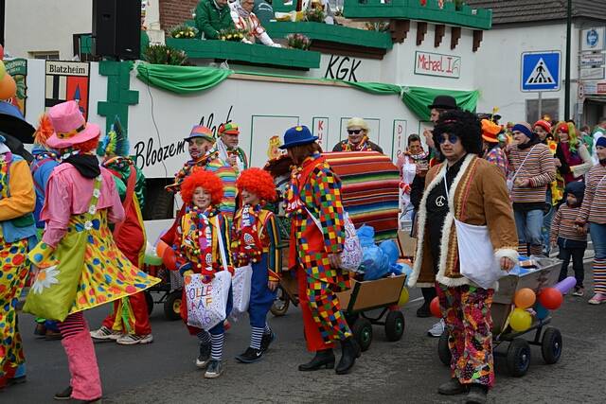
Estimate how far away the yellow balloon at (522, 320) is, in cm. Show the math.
Edge pixels: (509, 319), (533, 319)
Real size ≈ 17.7 cm
Apparent size = 533 - 509 = 24 px
Focal length ≈ 960 px
Depth = focal length · real size / apparent size = 960 · 17.7 / 24 = 708.0 cm
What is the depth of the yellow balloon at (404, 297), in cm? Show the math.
Edge pixels: (406, 287), (401, 306)
Real size ≈ 18.2 cm
Apparent size = √((406 - 401)² + (306 - 287)²) = 20 px
Depth = focal length · real size / apparent size = 960 · 18.2 / 20 = 873.6 cm
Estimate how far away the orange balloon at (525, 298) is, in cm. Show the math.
Edge pixels: (514, 298), (536, 298)
Real size ≈ 16.6 cm
Apparent size = 536 - 514 = 22 px
Depth = focal length · real size / apparent size = 960 · 16.6 / 22 = 724.4 cm
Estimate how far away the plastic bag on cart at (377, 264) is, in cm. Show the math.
Edge pixels: (375, 244), (375, 279)
Real size ≈ 30.1 cm
Apparent size = 279 - 244 = 35 px
Depth = focal length · real size / apparent size = 960 · 30.1 / 35 = 825.6 cm
